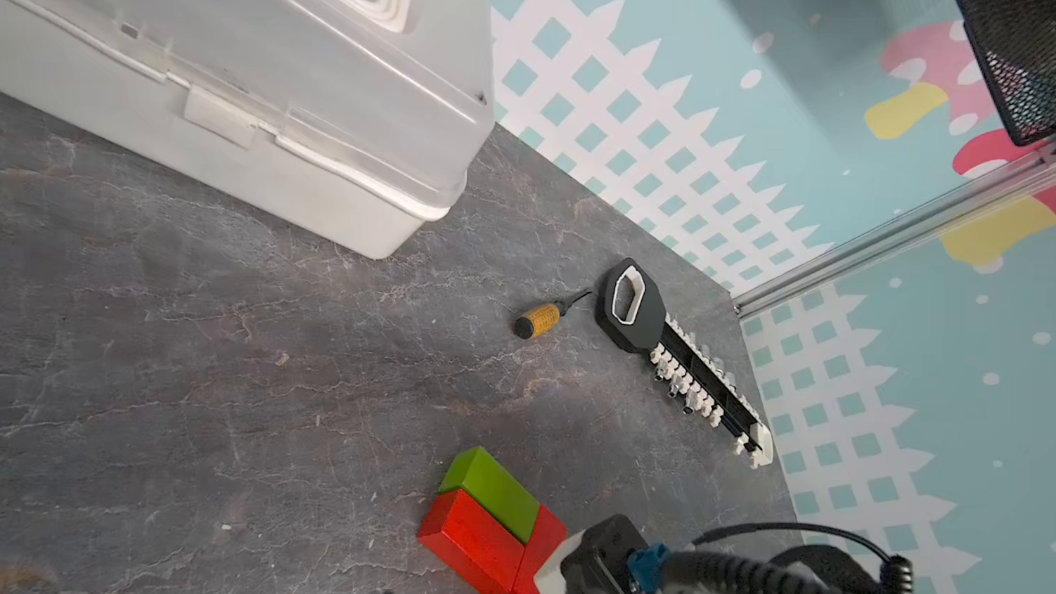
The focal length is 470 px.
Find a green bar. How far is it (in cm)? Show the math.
Location: (477, 474)
Opposite edges: (450, 464), (537, 516)
Apparent span = √((537 − 450)² + (516 − 464)²) = 101 px
Actual span ≈ 6.7 cm
Depth = focal length × actual span / apparent span = 470 × 6.7 / 101 = 31.2 cm
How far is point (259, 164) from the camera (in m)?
0.263
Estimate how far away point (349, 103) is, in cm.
23.8
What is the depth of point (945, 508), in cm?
61.0
